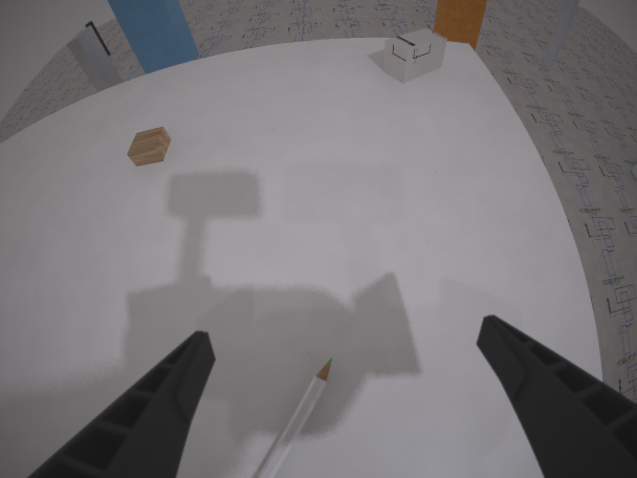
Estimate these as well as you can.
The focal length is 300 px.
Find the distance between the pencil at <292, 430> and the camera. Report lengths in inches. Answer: 5.9
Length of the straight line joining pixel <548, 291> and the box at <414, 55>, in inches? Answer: 9.9
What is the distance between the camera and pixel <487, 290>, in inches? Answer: 7.2
